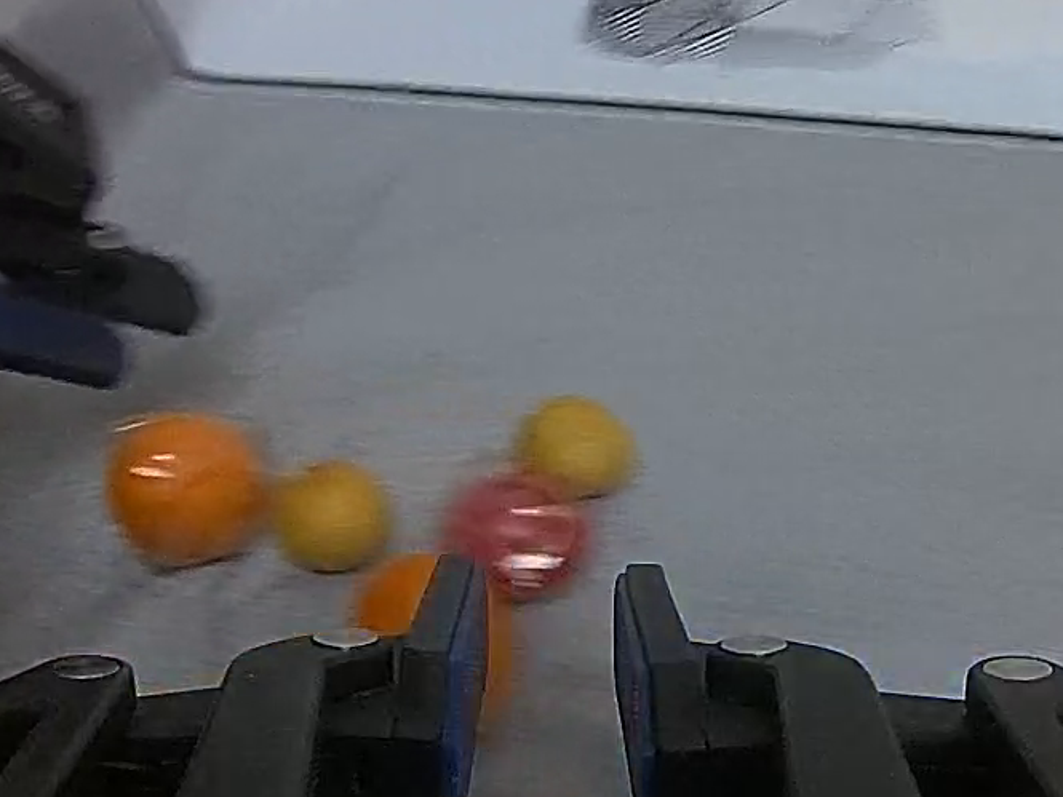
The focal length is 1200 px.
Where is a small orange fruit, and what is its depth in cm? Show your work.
Pixel: (184, 476)
Edge pixels: (187, 414), (187, 566)
Span in the image = 566 − 414 = 152 px
Actual span ≈ 3.8 cm
Distance from the camera = focal length × actual span / span in the image = 1200 × 3.8 / 152 = 30.0 cm
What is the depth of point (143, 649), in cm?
27.9
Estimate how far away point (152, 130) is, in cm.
42.5
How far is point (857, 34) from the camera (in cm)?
40.2
